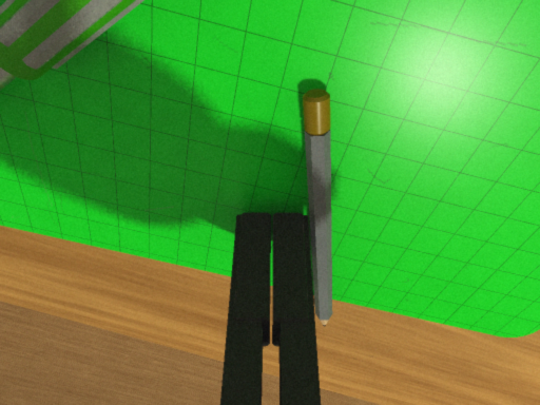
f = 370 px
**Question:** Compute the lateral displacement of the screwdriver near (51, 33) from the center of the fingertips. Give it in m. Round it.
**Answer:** 0.06 to the left

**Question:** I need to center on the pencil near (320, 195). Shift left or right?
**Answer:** right

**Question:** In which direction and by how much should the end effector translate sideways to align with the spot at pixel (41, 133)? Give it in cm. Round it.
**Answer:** 8 to the left

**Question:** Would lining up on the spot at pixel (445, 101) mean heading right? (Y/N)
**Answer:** Y

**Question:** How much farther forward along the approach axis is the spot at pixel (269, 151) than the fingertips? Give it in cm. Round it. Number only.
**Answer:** 1

